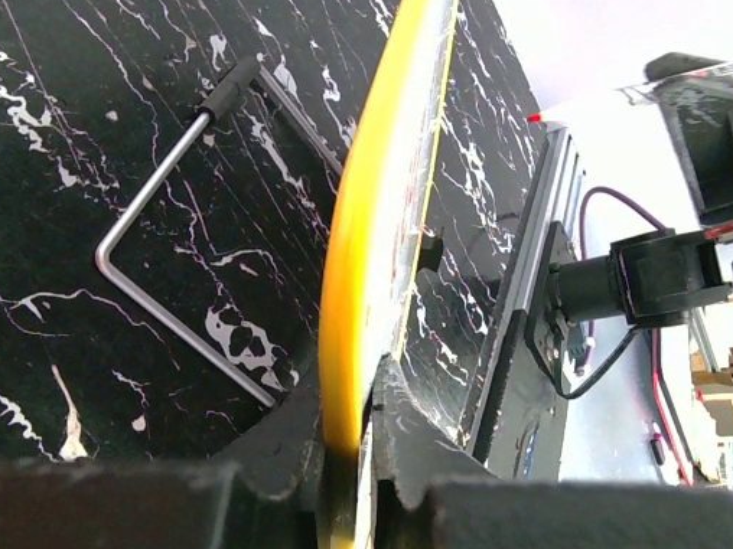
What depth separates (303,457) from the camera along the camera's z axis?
0.286ft

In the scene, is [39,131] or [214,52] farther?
[214,52]

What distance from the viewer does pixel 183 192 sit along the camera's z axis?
0.252 metres

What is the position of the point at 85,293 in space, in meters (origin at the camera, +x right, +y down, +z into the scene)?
(-0.104, 0.007, 0.206)

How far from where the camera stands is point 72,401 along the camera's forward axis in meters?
0.193

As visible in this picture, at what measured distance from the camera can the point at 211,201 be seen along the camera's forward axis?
10.38 inches

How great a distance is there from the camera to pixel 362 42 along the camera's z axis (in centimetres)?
40.7

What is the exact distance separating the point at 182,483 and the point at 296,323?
0.833ft

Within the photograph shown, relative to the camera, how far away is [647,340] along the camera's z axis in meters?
0.910

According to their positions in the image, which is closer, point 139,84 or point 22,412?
point 22,412

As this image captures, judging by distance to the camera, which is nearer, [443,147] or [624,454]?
[443,147]

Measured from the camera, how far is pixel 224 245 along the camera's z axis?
10.39 inches

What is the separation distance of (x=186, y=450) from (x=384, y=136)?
0.615 feet

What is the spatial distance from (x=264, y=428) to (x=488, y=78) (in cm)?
56.3

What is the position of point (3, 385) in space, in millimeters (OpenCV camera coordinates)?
(-118, 36, 177)

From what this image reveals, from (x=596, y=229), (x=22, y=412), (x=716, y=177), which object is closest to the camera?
(x=22, y=412)

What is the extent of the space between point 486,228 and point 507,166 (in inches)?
4.19

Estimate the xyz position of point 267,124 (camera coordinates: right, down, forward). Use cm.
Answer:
(-5.4, -8.1, 30.7)

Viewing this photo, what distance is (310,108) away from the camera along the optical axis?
341 mm

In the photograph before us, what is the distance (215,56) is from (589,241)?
2.050 ft

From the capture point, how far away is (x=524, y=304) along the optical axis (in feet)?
1.750

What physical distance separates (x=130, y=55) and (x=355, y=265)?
0.219 m

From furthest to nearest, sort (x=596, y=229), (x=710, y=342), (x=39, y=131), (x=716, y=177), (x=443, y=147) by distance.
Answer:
(x=710, y=342) → (x=596, y=229) → (x=443, y=147) → (x=716, y=177) → (x=39, y=131)
